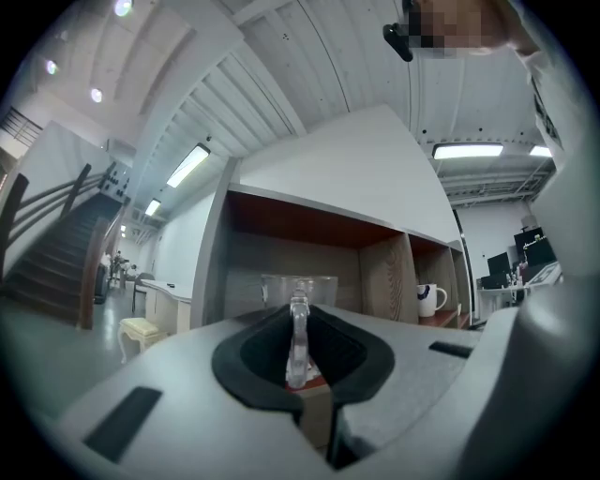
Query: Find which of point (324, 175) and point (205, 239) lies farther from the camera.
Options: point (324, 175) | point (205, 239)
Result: point (324, 175)
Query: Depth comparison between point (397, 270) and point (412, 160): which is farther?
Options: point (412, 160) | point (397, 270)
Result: point (412, 160)
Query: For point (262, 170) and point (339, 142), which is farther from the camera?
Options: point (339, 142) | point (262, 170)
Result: point (262, 170)
